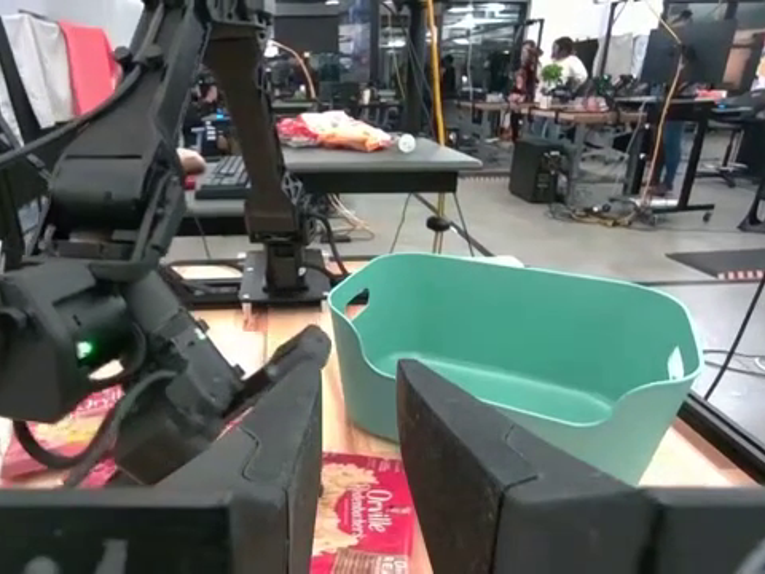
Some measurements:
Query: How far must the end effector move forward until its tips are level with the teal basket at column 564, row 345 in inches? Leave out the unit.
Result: 13.7
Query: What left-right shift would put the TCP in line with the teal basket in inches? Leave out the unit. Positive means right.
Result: +9.0
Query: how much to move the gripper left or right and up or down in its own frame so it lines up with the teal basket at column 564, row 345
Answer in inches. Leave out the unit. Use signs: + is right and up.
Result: +9.0, -6.6
